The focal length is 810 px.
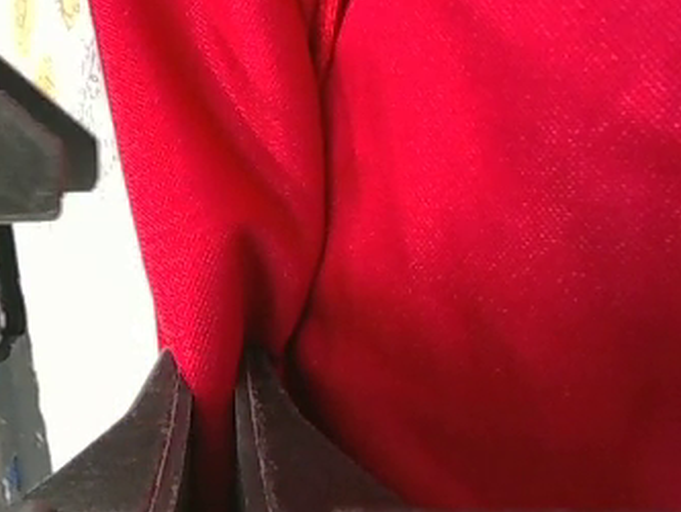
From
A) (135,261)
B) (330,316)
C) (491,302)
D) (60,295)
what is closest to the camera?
(491,302)

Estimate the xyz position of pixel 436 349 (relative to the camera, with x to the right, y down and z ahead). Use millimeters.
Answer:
(13, 13, 112)

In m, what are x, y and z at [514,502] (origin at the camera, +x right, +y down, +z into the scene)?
(0.021, 0.031, 0.104)

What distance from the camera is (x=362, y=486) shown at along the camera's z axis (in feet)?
0.280

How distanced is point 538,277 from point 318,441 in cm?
3.3

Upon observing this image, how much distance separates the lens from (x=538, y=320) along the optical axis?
9.9cm

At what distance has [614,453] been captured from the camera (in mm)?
93

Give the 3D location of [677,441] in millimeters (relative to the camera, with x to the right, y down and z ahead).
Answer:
(34, 19, 87)

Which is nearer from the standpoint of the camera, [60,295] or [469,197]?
[469,197]

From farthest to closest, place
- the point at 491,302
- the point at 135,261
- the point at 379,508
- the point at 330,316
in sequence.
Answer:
the point at 135,261, the point at 330,316, the point at 491,302, the point at 379,508

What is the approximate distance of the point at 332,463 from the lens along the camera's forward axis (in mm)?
91

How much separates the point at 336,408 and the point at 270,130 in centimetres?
4.5

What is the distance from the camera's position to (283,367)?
13.6 cm

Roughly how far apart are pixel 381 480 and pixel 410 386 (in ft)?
0.055

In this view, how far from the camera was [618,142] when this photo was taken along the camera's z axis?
0.090m

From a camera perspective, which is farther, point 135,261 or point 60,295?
point 60,295

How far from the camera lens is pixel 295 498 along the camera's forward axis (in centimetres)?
7.9

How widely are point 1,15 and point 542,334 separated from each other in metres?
0.277

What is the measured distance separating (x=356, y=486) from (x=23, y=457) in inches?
10.50

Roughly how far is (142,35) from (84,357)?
0.139 m

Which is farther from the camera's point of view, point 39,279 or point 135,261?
point 39,279

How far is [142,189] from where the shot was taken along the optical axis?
123 millimetres

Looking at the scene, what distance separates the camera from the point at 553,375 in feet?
0.321
